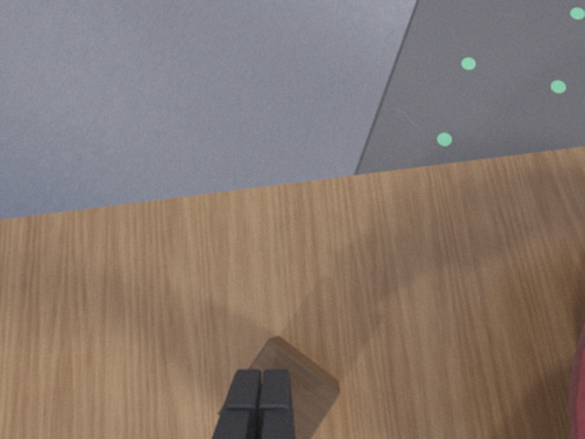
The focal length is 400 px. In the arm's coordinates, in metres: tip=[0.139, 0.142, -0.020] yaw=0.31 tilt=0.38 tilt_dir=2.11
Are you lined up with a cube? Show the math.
Cube: at (303, 381)
Where the gripper would land: (270, 391)
Error right in the image ≈ 0.014 m
Error up in the image ≈ 0.004 m
Image right, in the arm's axes = (cos(yaw), sin(yaw)) = (cos(0.31), sin(0.31)) = (0.952, 0.305)
Image up, in the arm's axes = (-sin(yaw), cos(yaw)) = (-0.305, 0.952)
Move = error right × image right + error up × image up = 0.014 × (0.952, 0.305) + 0.004 × (-0.305, 0.952) = (0.012, 0.008) m
Goal = tip + move = (0.139, 0.142) + (0.012, 0.008) = (0.151, 0.150) m
Length of the move = √(0.012² + 0.008²) = 0.014 m
Lined up (within 0.02 m)? 0.014 < 0.02, so yes
